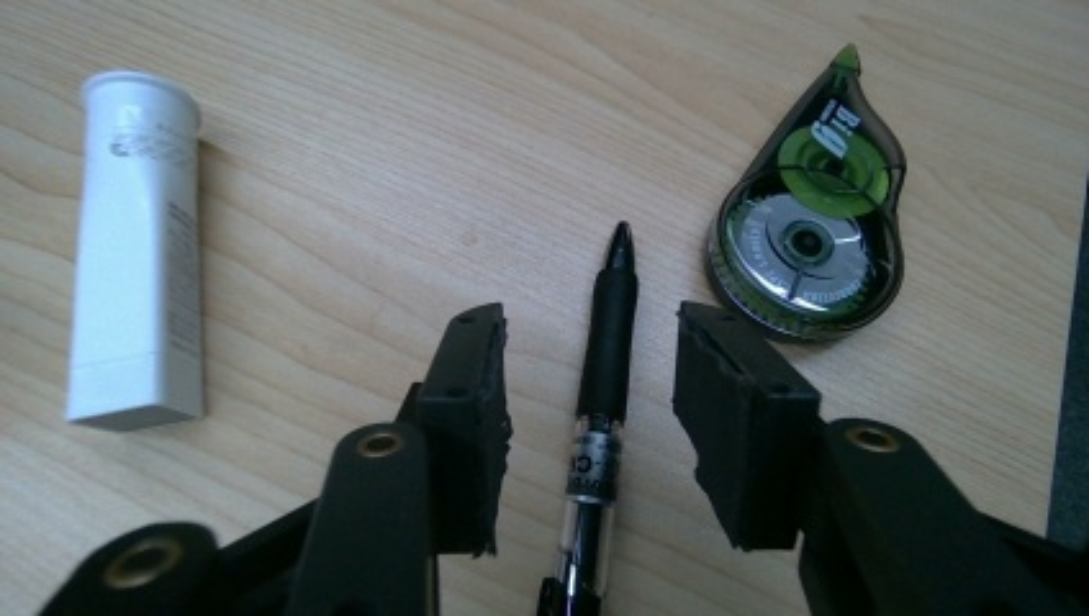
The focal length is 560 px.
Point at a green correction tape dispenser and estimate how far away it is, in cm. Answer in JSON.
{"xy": [802, 247], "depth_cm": 14.2}
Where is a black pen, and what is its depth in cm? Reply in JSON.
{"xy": [574, 591], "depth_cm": 11.6}
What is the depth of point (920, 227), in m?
0.163
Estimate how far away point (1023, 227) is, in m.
0.164
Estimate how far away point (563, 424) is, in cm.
13.8
